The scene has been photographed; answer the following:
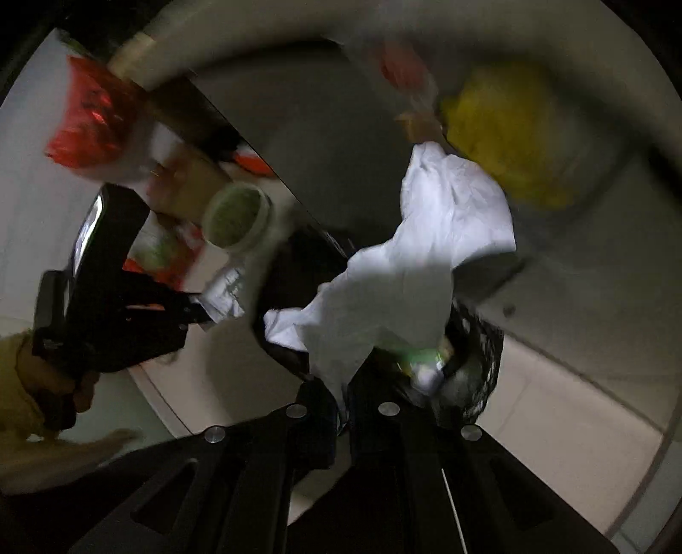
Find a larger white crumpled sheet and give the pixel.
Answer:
(426,264)

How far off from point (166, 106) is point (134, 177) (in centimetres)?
43.3

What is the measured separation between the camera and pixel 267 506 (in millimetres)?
41

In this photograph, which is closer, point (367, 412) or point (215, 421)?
point (367, 412)

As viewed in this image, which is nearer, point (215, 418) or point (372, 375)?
point (372, 375)

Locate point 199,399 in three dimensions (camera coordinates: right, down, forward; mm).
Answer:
(-508, 364, 774)

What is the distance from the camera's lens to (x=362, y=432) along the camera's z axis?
0.072 metres

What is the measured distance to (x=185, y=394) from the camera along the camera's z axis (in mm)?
800

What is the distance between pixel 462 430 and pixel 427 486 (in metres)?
0.024

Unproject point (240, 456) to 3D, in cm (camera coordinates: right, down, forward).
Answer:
(-3.1, 4.8, 6.4)

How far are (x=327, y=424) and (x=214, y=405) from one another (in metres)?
0.866

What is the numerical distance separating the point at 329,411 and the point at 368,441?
1.9 centimetres

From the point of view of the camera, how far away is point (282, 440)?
6.3cm

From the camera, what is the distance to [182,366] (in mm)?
826

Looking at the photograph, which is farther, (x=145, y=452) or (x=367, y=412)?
(x=367, y=412)

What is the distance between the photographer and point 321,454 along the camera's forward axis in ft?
0.216

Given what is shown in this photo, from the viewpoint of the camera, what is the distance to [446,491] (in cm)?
4.3

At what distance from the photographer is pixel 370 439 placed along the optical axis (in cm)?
7.0
